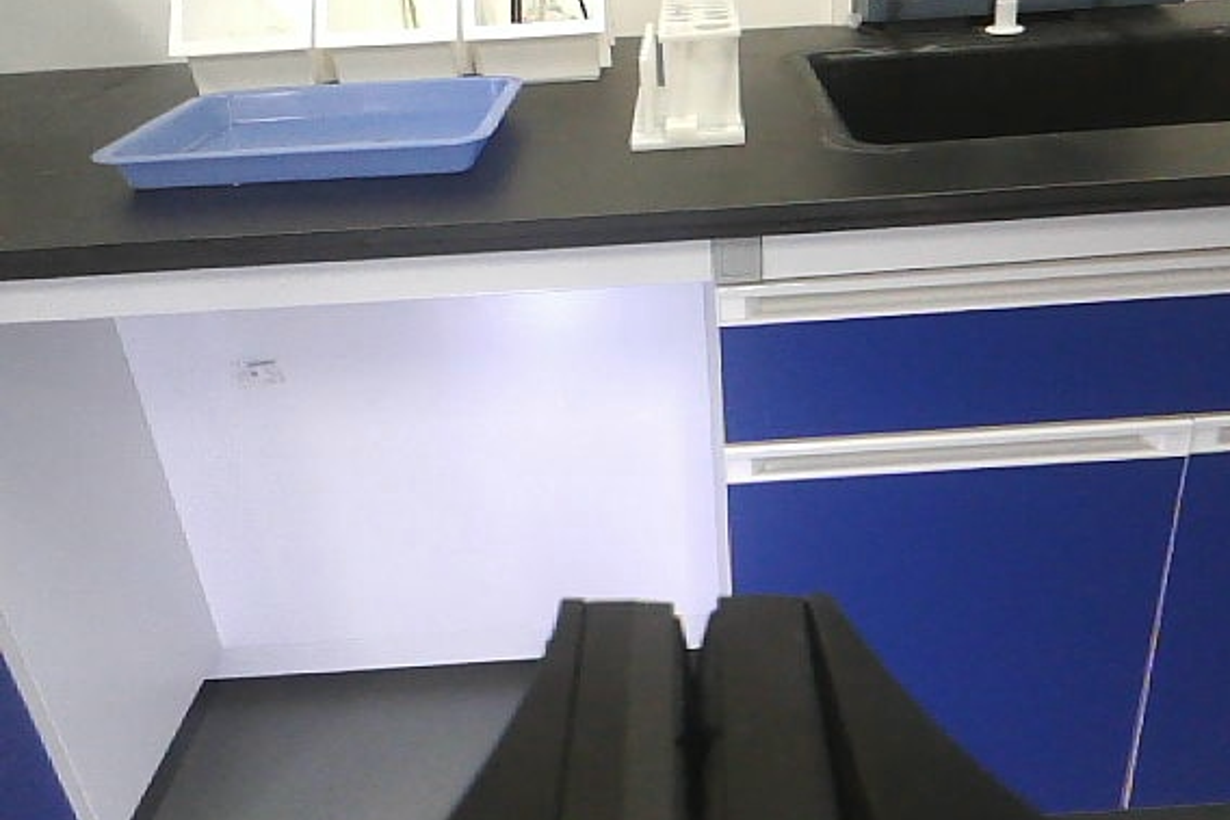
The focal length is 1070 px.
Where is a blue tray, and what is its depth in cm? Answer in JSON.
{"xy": [373, 126], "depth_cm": 106.1}
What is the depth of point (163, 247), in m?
0.79
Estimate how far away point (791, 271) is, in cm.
81.9
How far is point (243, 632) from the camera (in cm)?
141.5
